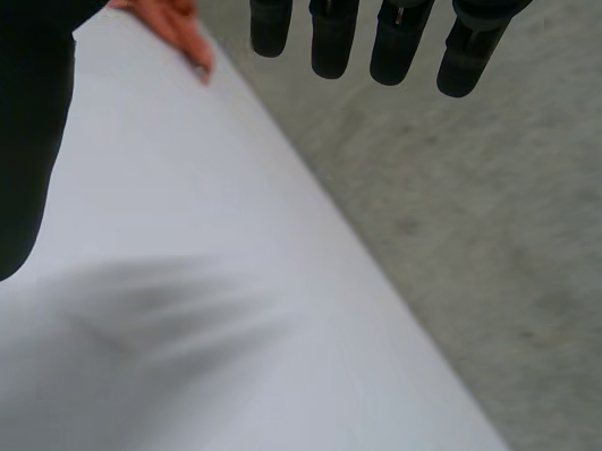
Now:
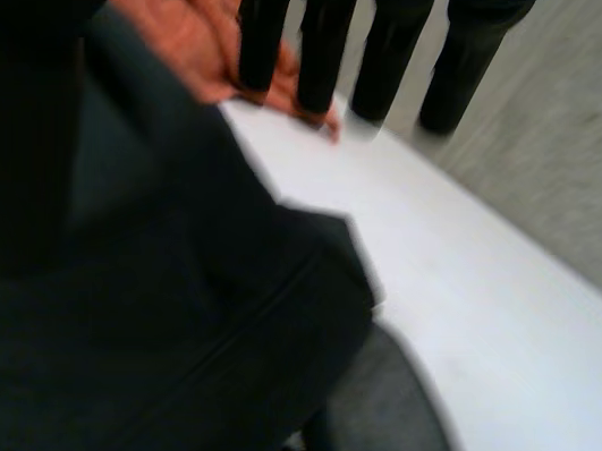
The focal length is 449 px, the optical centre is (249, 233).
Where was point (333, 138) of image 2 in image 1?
[204, 80]
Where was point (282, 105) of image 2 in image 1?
[166, 38]
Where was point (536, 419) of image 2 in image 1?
[287, 308]
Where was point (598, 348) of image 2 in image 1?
[359, 294]
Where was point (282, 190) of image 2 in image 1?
[140, 95]
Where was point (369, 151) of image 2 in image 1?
[234, 106]
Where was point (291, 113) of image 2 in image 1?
[173, 49]
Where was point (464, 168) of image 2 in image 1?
[310, 149]
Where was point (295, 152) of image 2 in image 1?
[164, 76]
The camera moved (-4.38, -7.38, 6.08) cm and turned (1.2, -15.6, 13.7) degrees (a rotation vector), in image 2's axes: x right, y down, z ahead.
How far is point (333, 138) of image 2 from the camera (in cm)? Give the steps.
Same point in image 1: (204, 80)
Lens distortion: small
Corrected for the turn = (204, 80) rotated by (-1.2, 15.6, -13.7) degrees = (292, 91)
Shift in y = 91 - 138 = -47 px
Pixels from centre = 91 - 233 = -142 px
Depth = (focal length * move down - pixels from centre * move ahead) / shift = (449 * (-7.38) - (-142) * 6.08) / (-47) = (-3313.62 - (-863.36)) / (-47) = -2450.26 / (-47) = 52.1 cm
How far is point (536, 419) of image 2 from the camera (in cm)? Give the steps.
Same point in image 1: (287, 308)
Lens distortion: small
Corrected for the turn = (287, 308) rotated by (-1.2, 15.6, -13.7) degrees = (435, 296)
Shift in y = 296 - 419 = -123 px
Pixels from centre = 296 - 233 = 63 px
Depth = (focal length * move down - pixels from centre * move ahead) / shift = (449 * (-7.38) - 63 * 6.08) / (-123) = (-3313.62 - 383.04) / (-123) = -3696.66 / (-123) = 30.1 cm
